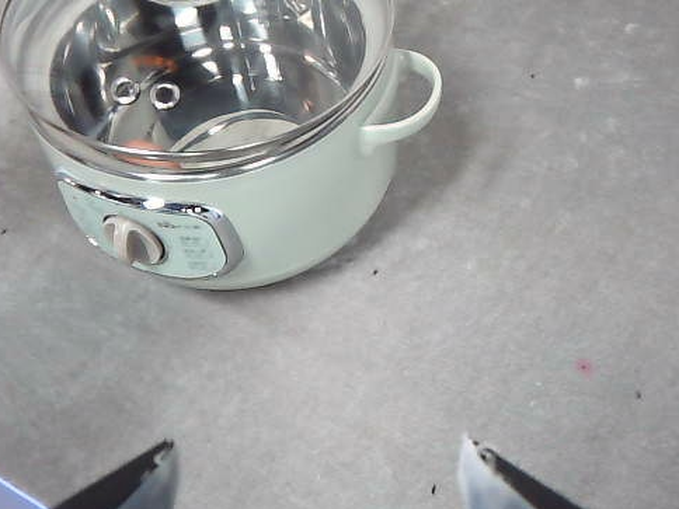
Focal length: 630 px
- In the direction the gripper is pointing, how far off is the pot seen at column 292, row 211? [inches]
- about 10.7in
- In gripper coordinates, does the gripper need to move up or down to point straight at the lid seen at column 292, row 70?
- up
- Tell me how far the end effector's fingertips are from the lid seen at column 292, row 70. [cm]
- about 41.5cm
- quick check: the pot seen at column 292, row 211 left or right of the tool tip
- left
